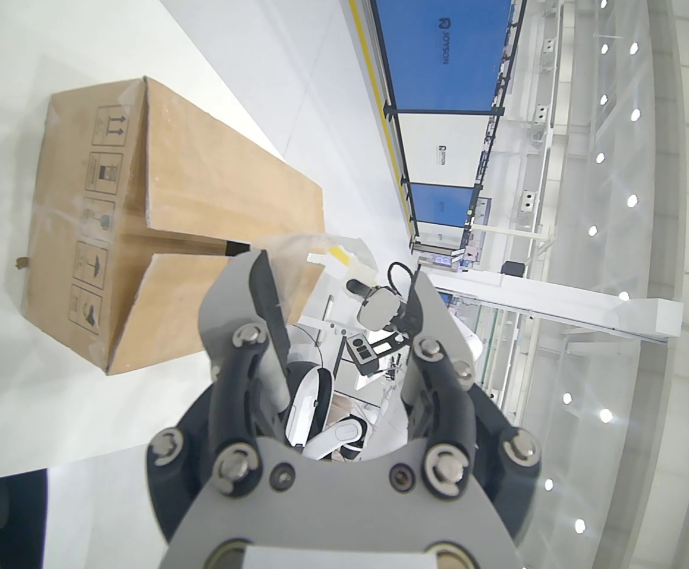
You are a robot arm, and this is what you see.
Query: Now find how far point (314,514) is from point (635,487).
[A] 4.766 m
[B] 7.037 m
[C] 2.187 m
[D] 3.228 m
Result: B
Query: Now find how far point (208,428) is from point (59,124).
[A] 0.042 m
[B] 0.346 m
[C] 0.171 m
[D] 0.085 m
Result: B
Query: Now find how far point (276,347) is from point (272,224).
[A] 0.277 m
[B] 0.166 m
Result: A
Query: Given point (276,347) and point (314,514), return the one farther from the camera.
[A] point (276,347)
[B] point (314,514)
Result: A
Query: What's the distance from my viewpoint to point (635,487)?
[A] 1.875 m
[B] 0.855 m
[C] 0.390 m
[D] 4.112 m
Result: D
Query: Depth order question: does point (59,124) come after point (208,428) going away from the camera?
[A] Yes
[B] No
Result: A
